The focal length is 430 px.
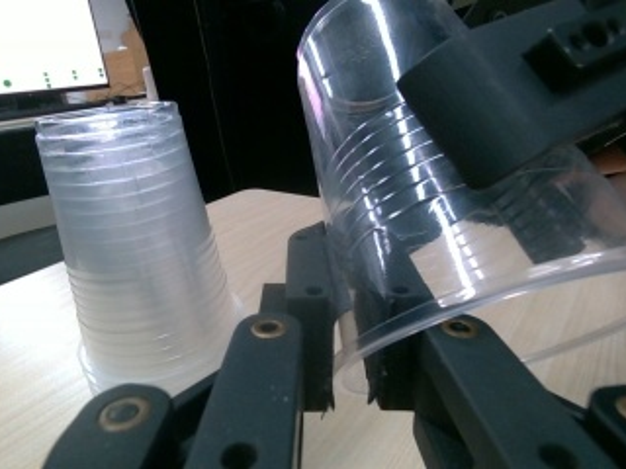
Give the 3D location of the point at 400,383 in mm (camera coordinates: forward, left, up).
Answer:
(80, -16, -28)

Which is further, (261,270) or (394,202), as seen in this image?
(261,270)

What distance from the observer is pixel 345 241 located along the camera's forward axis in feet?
0.292

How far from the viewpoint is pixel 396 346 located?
0.077 meters

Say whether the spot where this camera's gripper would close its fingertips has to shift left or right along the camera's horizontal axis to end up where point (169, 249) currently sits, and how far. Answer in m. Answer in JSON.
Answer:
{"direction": "left", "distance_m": 0.058}

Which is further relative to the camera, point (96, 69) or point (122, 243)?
point (96, 69)

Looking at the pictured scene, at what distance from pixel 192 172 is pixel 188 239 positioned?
26 millimetres

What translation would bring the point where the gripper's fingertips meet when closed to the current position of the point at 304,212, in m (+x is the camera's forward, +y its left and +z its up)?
(0.465, 0.018, 0.038)

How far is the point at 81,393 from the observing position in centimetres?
28.3

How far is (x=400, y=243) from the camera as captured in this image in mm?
78

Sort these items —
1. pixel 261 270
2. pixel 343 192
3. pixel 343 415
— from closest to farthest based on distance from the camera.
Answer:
pixel 343 192 < pixel 343 415 < pixel 261 270

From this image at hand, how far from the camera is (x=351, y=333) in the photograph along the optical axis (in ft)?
0.264

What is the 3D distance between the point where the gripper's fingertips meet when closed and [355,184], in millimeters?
30

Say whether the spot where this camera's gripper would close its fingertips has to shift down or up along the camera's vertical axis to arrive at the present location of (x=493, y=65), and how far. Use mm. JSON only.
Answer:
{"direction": "up", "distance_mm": 32}

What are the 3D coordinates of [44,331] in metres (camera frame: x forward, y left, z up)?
(0.358, 0.233, -0.084)

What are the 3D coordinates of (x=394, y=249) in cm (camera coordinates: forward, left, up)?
(7.8, -1.5, -0.3)

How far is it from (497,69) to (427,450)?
0.062m

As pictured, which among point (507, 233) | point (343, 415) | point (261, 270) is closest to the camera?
point (507, 233)

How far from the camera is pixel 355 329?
0.080 m

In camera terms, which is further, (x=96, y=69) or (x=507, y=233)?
(x=96, y=69)

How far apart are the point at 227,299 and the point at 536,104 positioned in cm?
14.2

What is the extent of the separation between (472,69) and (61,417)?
30.8 centimetres

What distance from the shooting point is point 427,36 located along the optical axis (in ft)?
0.314

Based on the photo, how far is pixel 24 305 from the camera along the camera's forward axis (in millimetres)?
402

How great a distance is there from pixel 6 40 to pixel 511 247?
1965 millimetres

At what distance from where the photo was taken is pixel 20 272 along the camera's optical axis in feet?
3.325

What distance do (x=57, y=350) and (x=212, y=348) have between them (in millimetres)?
236
